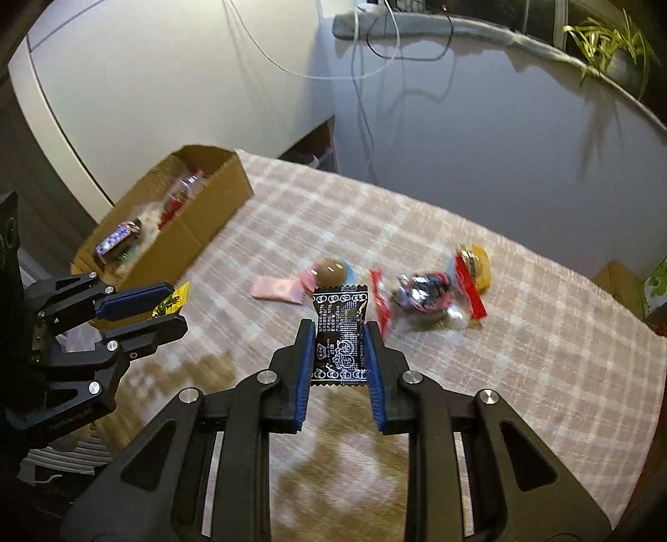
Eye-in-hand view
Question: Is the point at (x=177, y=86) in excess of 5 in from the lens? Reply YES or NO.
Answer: YES

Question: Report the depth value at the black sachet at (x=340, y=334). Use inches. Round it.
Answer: Around 5 in.

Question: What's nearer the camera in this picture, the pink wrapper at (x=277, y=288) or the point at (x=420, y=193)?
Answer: Going with the pink wrapper at (x=277, y=288).

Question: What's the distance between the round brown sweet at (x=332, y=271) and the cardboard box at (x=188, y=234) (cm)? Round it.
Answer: I'd say 16 cm.

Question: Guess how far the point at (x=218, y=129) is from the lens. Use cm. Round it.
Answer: Estimated at 43 cm.

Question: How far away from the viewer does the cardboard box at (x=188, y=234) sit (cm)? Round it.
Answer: Roughly 25 cm.

